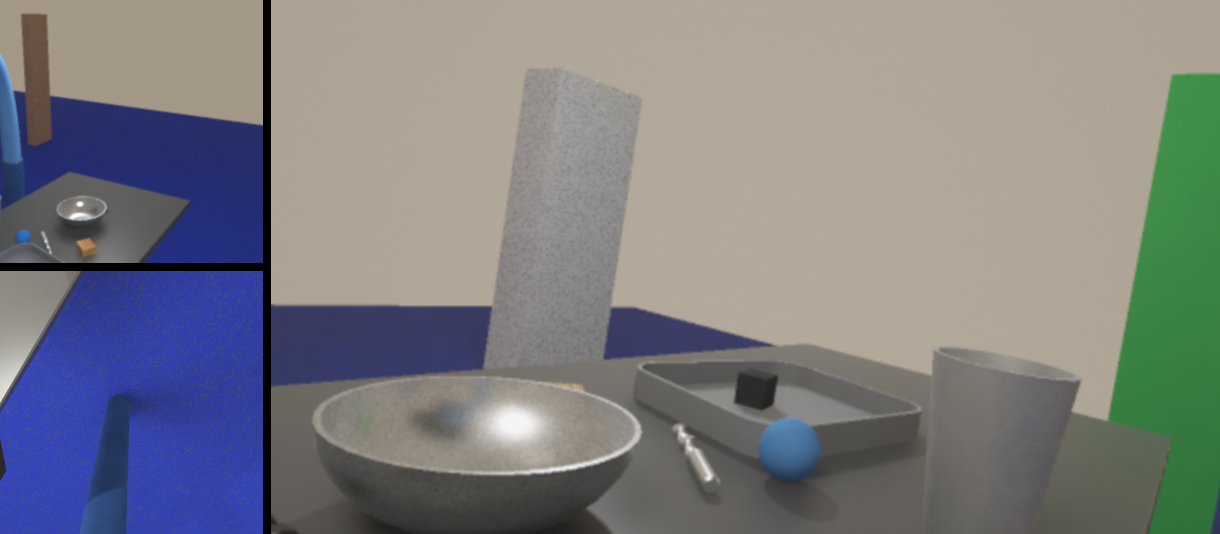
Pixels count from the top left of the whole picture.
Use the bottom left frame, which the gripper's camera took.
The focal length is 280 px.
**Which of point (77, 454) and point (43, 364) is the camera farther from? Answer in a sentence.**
Of the pair point (77, 454) and point (43, 364), the one farther out is point (77, 454).

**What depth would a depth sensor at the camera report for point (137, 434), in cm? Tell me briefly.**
Measured from the camera, point (137, 434) is 114.3 cm away.

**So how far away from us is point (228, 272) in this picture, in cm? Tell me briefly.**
Along the camera's viewing axis, point (228, 272) is 89.2 cm out.

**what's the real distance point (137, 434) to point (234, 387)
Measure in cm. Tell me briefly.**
The distance of point (137, 434) from point (234, 387) is about 41.4 cm.

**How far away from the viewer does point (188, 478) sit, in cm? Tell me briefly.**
Point (188, 478) appears at a camera distance of 123.1 cm.

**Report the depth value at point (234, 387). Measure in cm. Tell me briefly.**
By my estimate, point (234, 387) is 105.4 cm from the camera.

